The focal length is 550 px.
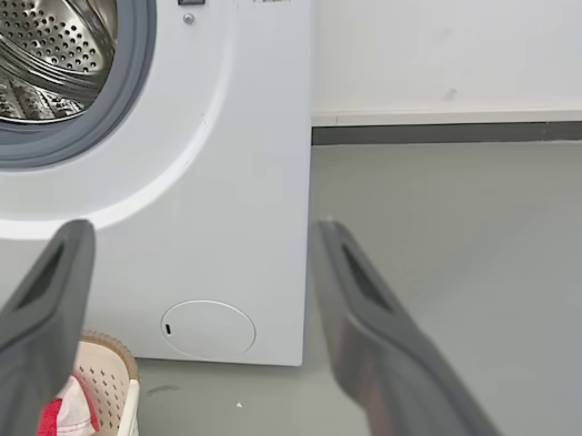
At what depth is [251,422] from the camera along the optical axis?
2.169 ft

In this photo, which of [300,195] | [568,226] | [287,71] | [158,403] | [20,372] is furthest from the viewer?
[568,226]

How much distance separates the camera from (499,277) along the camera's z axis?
0.873 meters

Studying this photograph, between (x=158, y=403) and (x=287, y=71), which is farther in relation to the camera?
(x=158, y=403)

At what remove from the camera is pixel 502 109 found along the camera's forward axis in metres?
1.141

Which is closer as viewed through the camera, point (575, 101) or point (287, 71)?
point (287, 71)

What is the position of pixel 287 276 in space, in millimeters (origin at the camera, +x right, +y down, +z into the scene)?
(-6, 62, 597)

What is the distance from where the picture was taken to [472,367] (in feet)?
2.428

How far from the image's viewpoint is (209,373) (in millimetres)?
712

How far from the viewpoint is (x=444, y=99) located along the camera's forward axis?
1.125 m

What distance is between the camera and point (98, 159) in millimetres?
521

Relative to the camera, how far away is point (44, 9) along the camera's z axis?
0.783 metres

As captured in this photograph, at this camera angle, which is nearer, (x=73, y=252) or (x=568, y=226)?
(x=73, y=252)

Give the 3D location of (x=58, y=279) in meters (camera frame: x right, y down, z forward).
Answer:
(-0.039, 0.010, 0.088)

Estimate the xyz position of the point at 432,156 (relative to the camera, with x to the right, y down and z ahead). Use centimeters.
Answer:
(27.1, -12.2, 114.2)

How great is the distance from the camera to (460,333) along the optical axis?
0.785 m

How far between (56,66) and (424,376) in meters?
0.890

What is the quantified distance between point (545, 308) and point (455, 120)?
0.447 metres

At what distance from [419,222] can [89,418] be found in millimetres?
627

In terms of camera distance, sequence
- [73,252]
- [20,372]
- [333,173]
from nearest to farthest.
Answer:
[20,372] < [73,252] < [333,173]

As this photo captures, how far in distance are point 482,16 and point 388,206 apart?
38.0 cm

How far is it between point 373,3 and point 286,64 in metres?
0.641

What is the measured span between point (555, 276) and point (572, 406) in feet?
0.749
